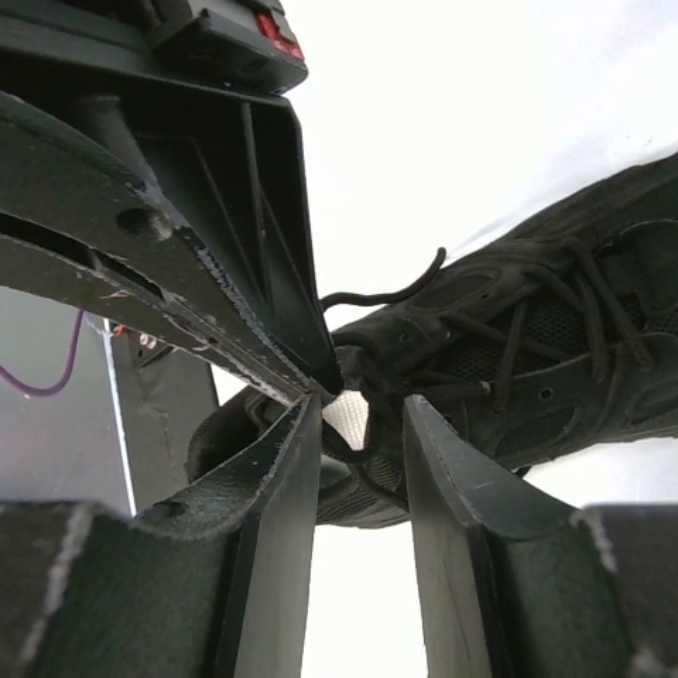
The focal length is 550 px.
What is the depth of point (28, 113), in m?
0.071
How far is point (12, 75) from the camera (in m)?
0.076
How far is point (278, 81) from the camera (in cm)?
13.2
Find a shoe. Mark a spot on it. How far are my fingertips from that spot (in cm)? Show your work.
Where the fingertips would meet: pixel (360, 405), depth ≈ 14.9 cm
Shoe: pixel (639, 311), depth ≈ 16.8 cm
Forward = object depth - fingertip depth = 16.8 - 14.9 = 1.9 cm
Right of the fingertips ≈ 8.5 cm
Down from the fingertips ≈ -2.6 cm
Distance = sqrt(forward^2 + right^2 + down^2) = sqrt(1.9^2 + 8.5^2 + (-2.6)^2) = 9.1 cm
